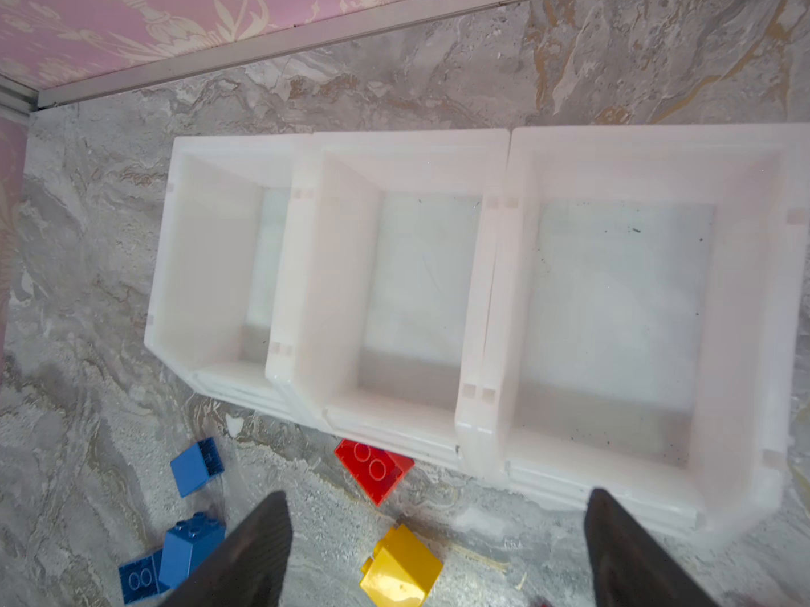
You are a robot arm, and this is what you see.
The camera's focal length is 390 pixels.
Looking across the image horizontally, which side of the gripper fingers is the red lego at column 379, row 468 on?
left
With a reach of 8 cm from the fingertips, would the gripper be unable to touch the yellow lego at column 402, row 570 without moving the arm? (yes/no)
Yes
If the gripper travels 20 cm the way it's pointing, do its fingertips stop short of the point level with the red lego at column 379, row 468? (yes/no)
No
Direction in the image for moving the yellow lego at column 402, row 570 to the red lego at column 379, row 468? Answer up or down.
up
